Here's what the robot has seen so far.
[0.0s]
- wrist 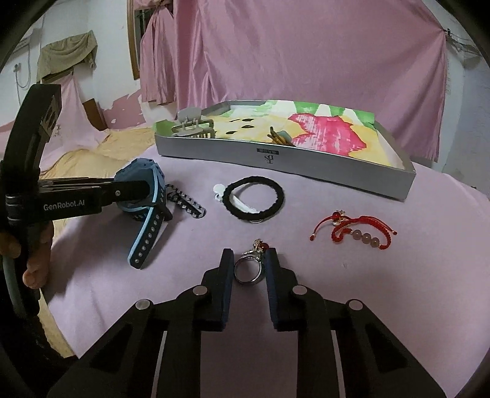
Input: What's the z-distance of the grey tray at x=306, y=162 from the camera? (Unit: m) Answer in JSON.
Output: {"value_m": 0.178}
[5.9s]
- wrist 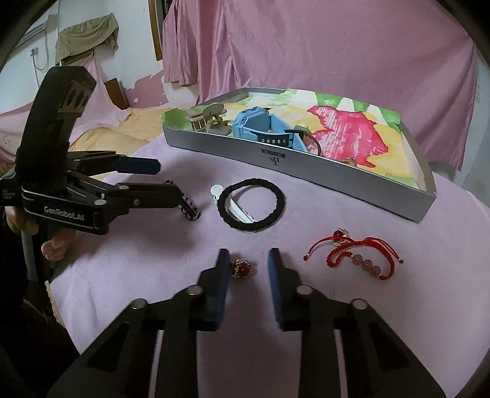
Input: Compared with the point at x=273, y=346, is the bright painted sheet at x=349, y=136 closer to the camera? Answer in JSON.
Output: {"value": false}
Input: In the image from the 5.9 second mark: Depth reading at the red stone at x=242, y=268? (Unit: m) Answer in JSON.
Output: {"value_m": 0.119}
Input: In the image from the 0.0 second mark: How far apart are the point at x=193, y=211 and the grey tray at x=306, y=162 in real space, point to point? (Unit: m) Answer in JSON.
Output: {"value_m": 0.119}
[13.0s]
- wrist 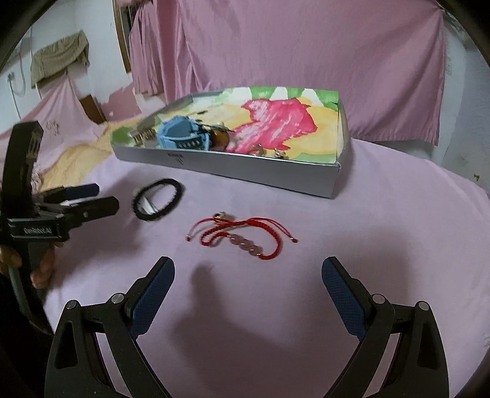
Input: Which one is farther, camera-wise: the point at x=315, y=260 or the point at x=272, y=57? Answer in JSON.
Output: {"value": "point at x=272, y=57"}
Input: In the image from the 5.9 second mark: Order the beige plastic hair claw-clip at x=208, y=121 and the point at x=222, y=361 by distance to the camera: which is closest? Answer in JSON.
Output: {"value": "point at x=222, y=361"}
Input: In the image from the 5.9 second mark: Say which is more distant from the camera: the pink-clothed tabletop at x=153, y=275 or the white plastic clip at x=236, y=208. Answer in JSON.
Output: {"value": "white plastic clip"}
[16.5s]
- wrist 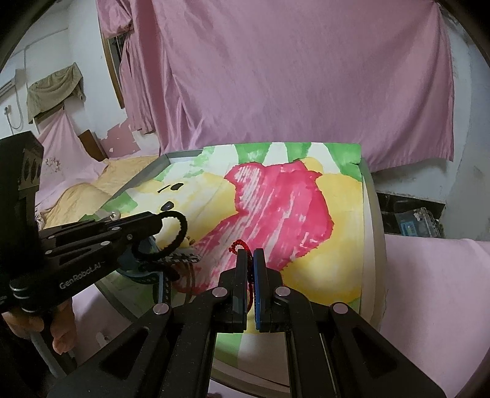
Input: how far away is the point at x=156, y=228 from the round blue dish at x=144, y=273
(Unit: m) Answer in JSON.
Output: {"value_m": 0.042}
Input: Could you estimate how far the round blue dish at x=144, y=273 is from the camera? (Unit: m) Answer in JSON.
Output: {"value_m": 0.137}
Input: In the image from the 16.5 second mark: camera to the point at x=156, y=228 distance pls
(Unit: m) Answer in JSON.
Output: {"value_m": 0.155}
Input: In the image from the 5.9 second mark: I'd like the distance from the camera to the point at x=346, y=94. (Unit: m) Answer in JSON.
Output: {"value_m": 0.685}
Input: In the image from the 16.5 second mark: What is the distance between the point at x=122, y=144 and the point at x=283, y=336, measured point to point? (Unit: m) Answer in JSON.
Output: {"value_m": 2.159}
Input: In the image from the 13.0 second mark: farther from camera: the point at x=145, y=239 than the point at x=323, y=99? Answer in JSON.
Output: {"value": false}
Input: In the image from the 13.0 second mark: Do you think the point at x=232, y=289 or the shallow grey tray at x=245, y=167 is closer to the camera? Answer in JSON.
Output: {"value": "point at x=232, y=289"}
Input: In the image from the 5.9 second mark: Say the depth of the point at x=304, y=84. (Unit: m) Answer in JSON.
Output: {"value_m": 0.742}
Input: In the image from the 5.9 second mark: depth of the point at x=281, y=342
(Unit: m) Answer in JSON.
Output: {"value_m": 0.088}
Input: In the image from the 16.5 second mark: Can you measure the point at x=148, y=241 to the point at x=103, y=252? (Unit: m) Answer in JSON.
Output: {"value_m": 0.065}
